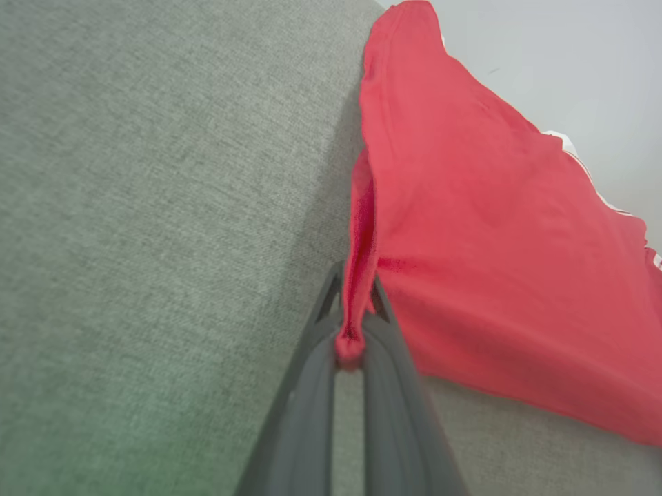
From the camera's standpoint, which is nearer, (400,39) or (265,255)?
(265,255)

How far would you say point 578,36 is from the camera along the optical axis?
475 millimetres

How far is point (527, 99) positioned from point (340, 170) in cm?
55.6

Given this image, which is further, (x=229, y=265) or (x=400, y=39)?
(x=400, y=39)

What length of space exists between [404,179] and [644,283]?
31.7cm

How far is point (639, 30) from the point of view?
45.3cm

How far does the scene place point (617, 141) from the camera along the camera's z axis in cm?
57.0

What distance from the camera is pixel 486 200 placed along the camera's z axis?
0.217 m

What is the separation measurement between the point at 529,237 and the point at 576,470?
14.2 centimetres

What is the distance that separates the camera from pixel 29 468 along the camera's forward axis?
0.237 feet

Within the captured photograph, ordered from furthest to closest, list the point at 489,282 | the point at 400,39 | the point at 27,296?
the point at 400,39
the point at 489,282
the point at 27,296

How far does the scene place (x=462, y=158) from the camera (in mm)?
224

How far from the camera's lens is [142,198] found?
0.360ft

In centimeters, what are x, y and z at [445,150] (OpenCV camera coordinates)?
(7.6, -6.4, 21.9)

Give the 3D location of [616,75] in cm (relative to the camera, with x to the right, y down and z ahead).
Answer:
(45.0, -27.4, 49.9)

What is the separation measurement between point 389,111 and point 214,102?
107 millimetres

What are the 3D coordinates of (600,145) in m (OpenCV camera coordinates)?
(0.492, -0.189, 0.579)

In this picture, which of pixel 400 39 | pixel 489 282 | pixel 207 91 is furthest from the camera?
pixel 400 39

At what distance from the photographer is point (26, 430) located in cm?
7.5

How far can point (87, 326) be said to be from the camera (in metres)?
0.089

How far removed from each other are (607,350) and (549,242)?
8.2 centimetres

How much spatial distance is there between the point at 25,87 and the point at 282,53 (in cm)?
11.0

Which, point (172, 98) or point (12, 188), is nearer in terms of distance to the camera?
point (12, 188)
